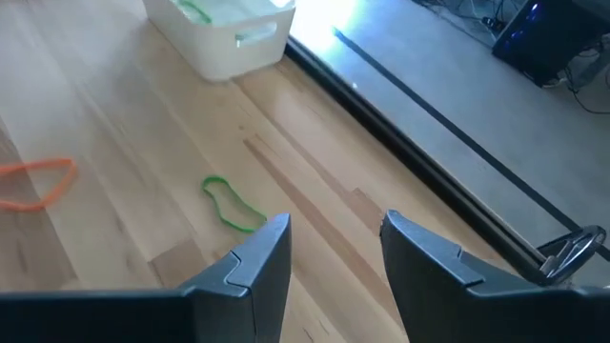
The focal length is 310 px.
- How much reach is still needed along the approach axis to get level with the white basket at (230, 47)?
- about 27.6 cm
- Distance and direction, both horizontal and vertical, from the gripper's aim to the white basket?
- left by 10.1 cm; up by 6.5 cm
